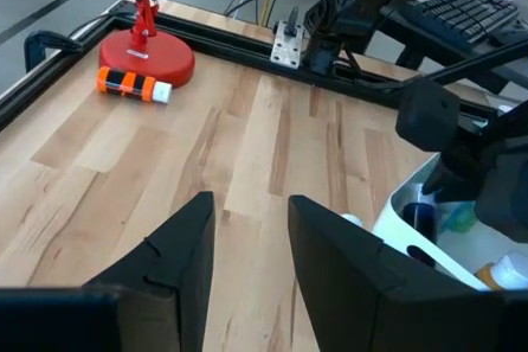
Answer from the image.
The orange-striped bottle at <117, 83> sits 44 centimeters from the gripper's fingertips.
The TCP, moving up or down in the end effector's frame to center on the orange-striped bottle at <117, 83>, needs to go 5 centimeters down.
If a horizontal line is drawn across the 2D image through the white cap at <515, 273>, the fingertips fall above it.
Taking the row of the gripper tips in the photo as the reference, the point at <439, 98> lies above it.
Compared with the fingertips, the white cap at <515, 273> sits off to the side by 23 centimeters to the right.
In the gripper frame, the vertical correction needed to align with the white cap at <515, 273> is 15 centimeters down.
